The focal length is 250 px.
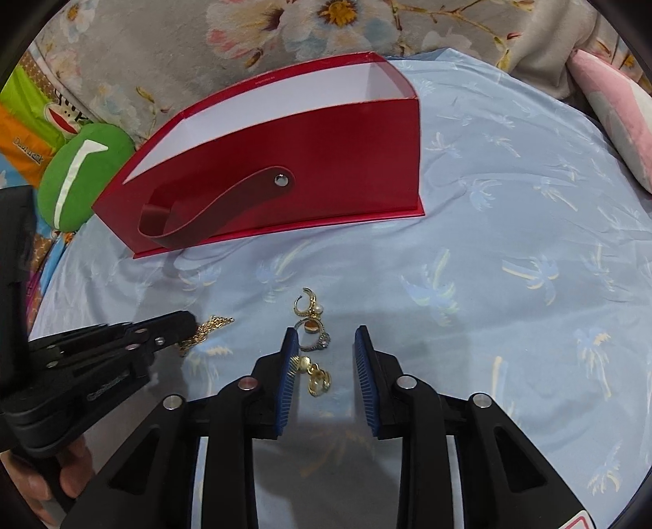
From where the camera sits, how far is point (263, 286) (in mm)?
176

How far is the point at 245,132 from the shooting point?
133 mm

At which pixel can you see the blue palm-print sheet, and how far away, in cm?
[509, 204], 16.8 cm

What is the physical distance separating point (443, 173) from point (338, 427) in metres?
0.221

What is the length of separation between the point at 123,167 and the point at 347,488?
38.6 cm

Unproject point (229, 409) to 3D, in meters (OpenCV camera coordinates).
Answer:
(-0.028, 0.039, 0.061)

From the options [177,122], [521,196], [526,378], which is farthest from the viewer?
[177,122]

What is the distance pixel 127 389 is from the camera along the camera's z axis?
84mm

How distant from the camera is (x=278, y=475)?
102 millimetres

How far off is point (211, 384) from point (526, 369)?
0.632 feet

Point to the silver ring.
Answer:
(316, 338)

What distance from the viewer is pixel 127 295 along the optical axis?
0.214 meters

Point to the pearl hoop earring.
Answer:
(312,307)

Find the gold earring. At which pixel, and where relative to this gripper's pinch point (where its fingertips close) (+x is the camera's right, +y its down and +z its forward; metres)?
(316, 377), offset (-0.007, 0.021, 0.003)

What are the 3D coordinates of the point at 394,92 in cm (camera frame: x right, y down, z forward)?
(6.4, -17.5, 19.2)

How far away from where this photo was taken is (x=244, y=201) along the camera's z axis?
0.561 feet

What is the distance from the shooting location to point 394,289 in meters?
0.152

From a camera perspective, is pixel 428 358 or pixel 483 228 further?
pixel 483 228

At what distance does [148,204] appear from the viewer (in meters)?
0.171

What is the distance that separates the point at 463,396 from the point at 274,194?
0.583 ft
